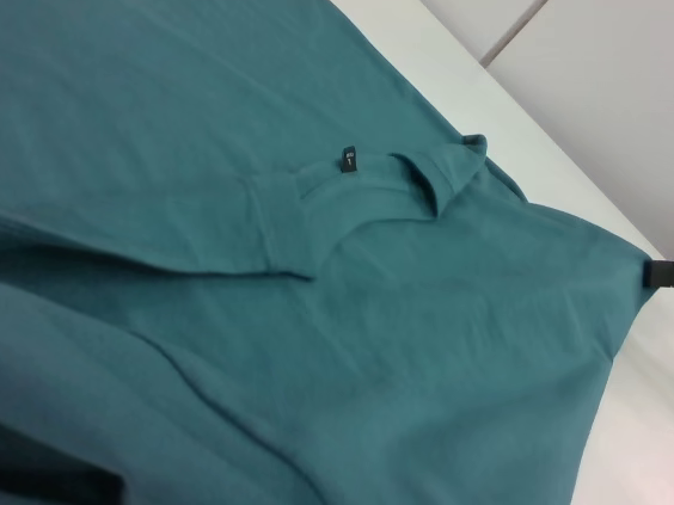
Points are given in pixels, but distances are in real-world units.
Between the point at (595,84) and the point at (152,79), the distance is 56.7 cm.
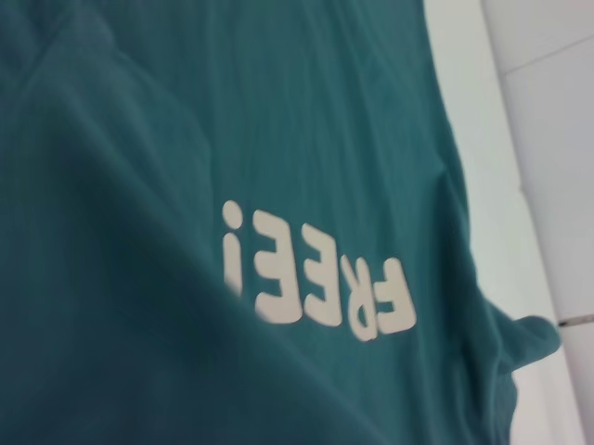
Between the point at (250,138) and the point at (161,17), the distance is 6.7 cm.
